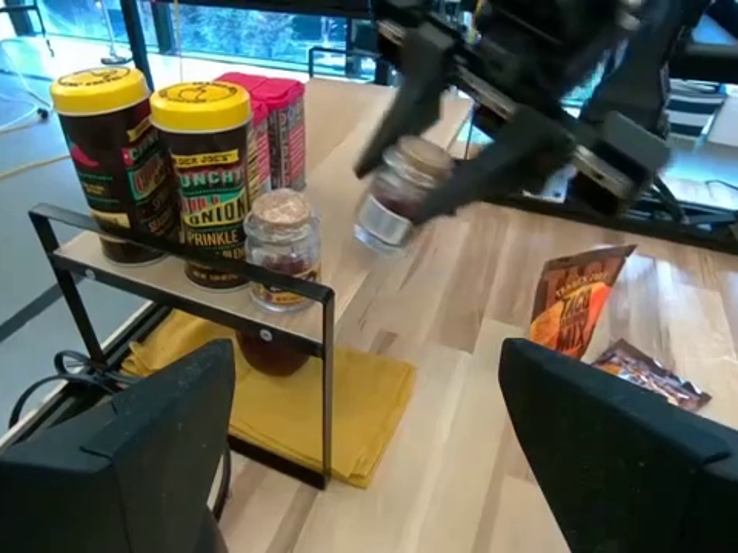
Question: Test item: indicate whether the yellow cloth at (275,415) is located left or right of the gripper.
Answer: Left!

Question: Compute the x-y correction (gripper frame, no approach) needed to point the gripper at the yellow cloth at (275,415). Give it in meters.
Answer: In the gripper's own frame, pointing the fingers straight at the yellow cloth at (275,415) calls for a shift of 0.041 m to the left and 0.178 m down.

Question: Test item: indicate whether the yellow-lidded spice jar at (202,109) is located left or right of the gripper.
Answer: Left!

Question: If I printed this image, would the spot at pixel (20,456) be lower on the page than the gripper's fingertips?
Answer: Yes.

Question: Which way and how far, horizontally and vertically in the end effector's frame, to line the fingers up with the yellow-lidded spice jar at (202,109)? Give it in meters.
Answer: Move the gripper 0.063 m to the left and 0.052 m up.

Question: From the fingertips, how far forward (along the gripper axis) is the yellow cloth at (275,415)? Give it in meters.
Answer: Something like 0.237 m.

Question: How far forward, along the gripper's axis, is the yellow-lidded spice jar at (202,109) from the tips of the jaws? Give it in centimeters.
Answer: Approximately 14.7 cm.

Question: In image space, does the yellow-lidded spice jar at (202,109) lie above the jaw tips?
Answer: Yes.

